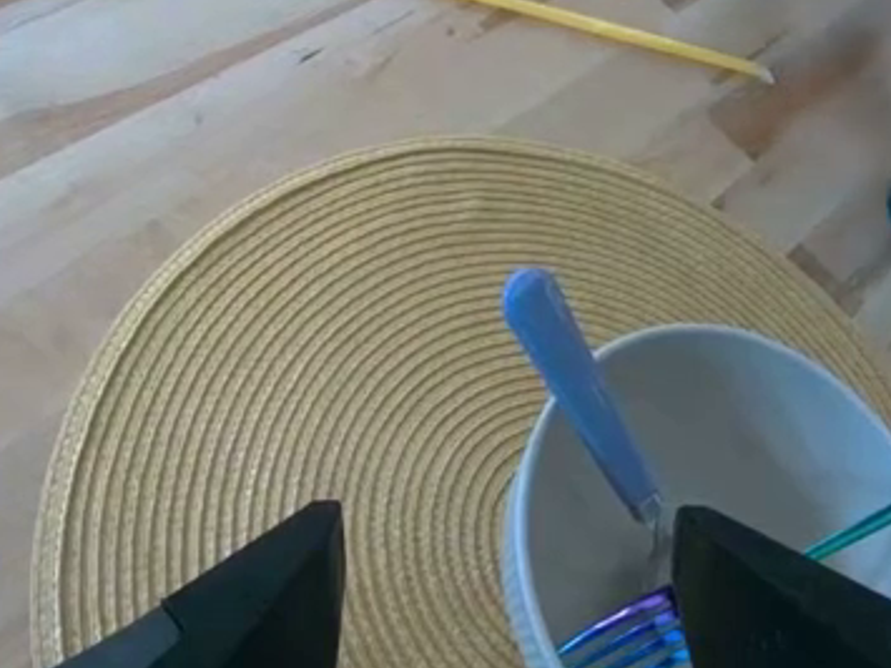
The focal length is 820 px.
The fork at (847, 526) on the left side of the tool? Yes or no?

no

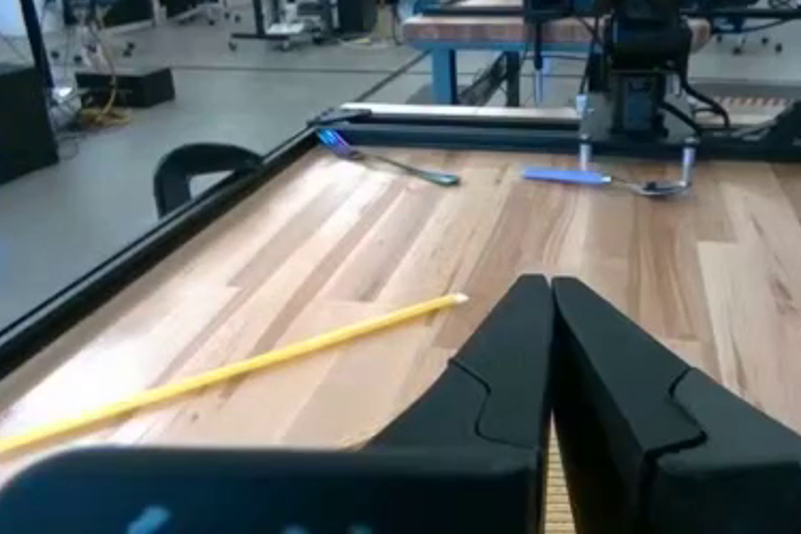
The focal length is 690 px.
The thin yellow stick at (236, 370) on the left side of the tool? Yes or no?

yes

